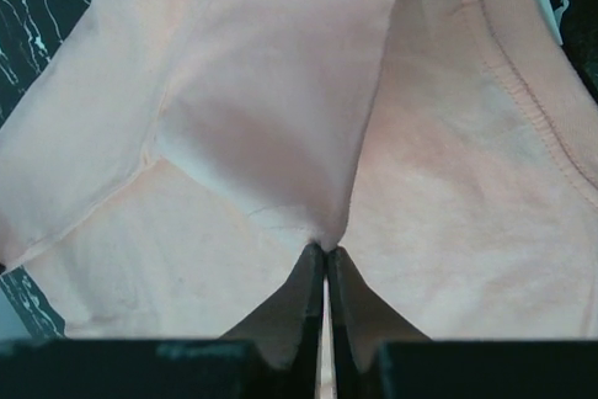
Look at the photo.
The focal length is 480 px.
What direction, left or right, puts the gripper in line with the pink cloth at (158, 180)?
The pink cloth at (158, 180)? left.

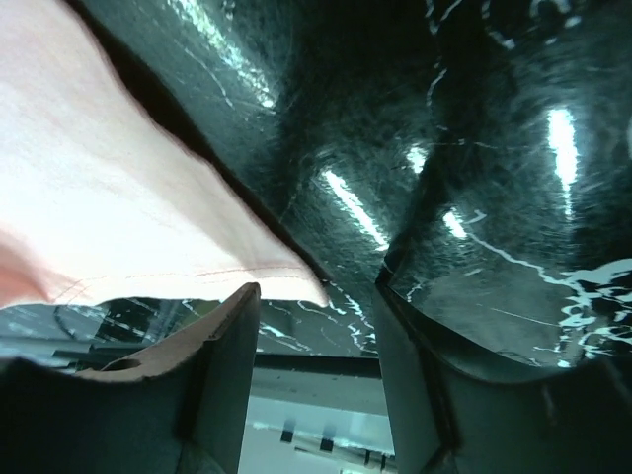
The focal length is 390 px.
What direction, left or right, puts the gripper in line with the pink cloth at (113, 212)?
The pink cloth at (113, 212)? left.

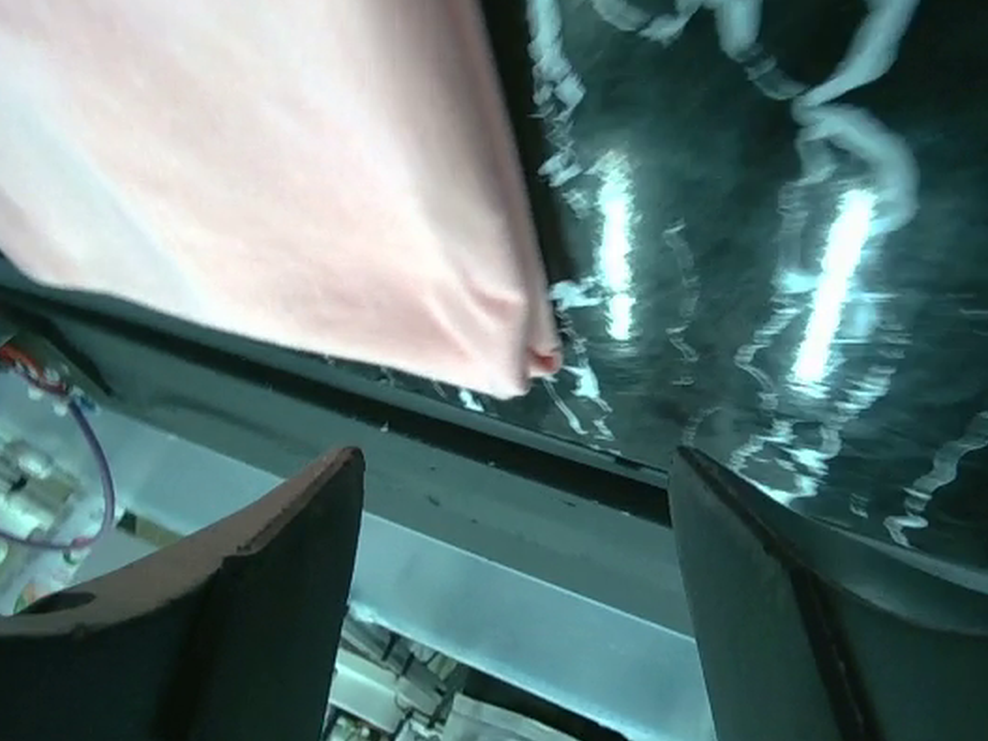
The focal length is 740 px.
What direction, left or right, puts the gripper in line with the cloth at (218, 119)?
The cloth at (218, 119)? left.

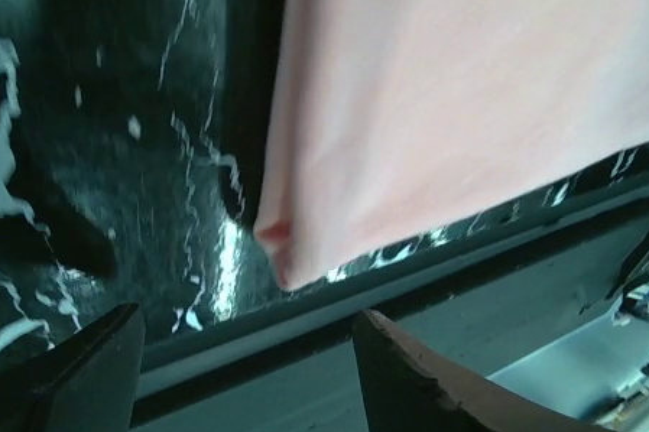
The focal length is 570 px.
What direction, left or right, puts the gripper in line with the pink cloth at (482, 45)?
The pink cloth at (482, 45)? right.

